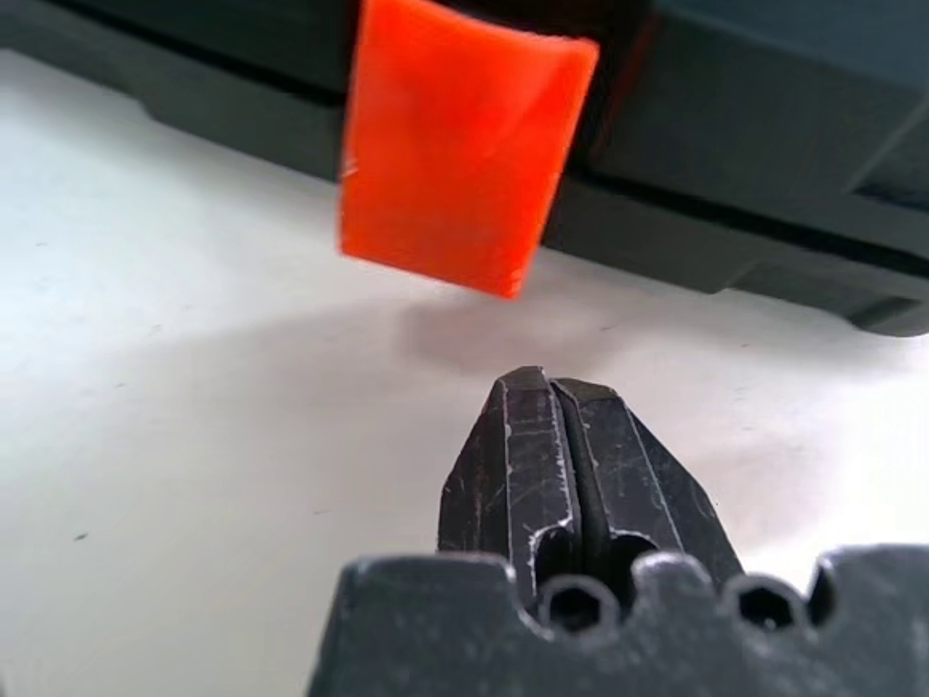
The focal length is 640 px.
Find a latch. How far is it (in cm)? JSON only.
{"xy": [461, 143], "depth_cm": 7.8}
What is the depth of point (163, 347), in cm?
11.3
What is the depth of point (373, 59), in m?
0.07
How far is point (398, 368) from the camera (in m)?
0.12
